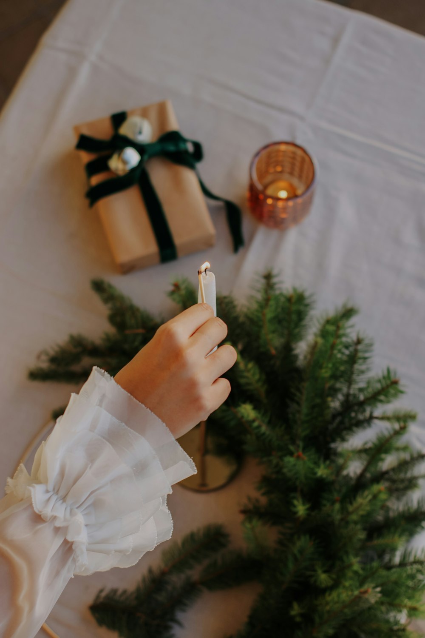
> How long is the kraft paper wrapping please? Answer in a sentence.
It's about 18.4 cm long.
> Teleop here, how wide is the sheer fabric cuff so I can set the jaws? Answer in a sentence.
I'd say 15.3 cm.
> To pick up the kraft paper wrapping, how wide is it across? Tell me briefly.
Around 12.6 cm across.
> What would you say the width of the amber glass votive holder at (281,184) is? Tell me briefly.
8.0 cm
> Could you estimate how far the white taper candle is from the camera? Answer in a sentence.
The camera is 60.1 cm from the white taper candle.
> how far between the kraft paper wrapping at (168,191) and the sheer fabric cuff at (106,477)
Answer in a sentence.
The distance is about 44.1 cm.
